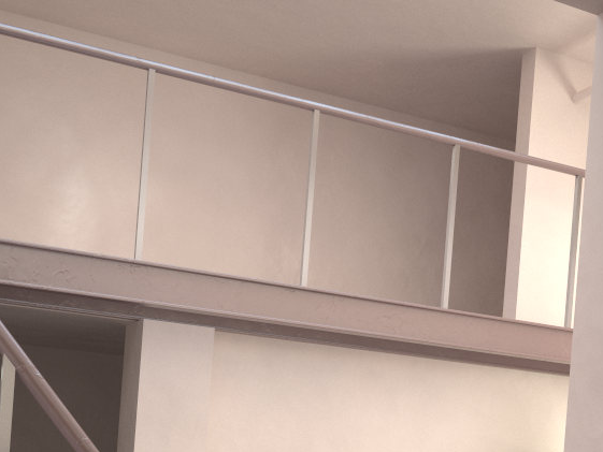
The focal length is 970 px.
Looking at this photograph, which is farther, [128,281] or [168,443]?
[168,443]

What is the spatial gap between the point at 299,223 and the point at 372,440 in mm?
2498

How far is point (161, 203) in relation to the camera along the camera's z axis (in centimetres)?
766

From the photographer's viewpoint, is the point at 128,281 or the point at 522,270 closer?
the point at 128,281

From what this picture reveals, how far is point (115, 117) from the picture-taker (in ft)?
25.1

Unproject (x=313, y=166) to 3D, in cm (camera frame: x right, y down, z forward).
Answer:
(7, -30, 537)

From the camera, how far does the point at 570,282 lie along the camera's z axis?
589 centimetres

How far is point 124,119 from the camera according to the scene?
7.68 meters

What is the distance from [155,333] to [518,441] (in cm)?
260

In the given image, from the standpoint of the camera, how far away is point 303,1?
22.4ft

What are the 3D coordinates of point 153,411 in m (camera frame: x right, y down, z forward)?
(-0.82, 1.00, 5.33)

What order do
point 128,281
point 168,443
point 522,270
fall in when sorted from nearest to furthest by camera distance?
point 128,281, point 168,443, point 522,270

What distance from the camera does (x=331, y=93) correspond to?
8.34 meters

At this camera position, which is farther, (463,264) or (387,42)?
(463,264)

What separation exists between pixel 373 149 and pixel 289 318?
11.5 ft

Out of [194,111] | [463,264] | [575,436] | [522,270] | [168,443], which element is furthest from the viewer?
[463,264]

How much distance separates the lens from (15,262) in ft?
15.5

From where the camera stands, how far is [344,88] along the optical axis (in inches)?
323

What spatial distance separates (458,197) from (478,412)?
2781 mm

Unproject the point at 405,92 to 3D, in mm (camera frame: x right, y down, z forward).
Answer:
(835, -1020, 8144)

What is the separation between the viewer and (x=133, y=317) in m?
5.53

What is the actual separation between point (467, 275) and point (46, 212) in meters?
3.50

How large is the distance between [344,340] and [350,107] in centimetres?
290
